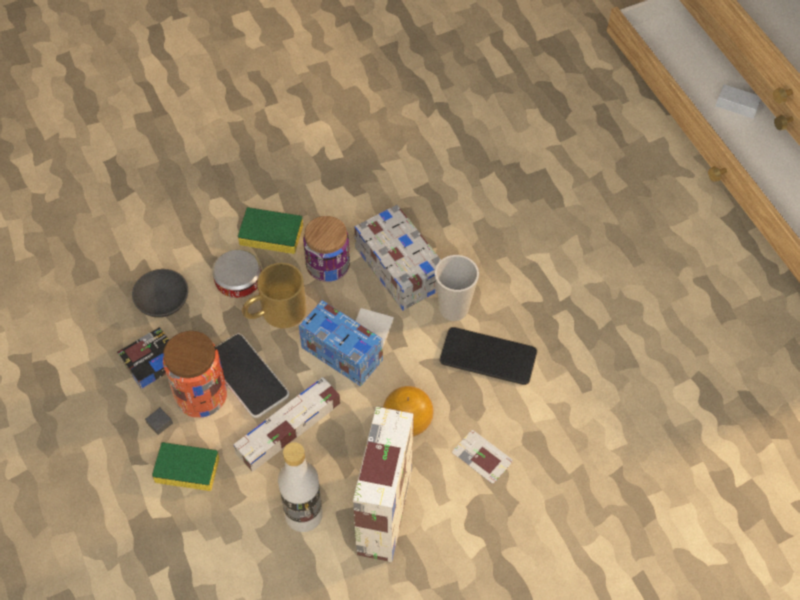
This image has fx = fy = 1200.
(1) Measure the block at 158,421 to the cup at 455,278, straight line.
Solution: ~0.56 m.
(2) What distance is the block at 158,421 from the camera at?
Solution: ~1.96 m.
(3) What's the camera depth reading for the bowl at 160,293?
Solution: ~2.11 m.
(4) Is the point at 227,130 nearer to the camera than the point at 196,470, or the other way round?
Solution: The point at 196,470.
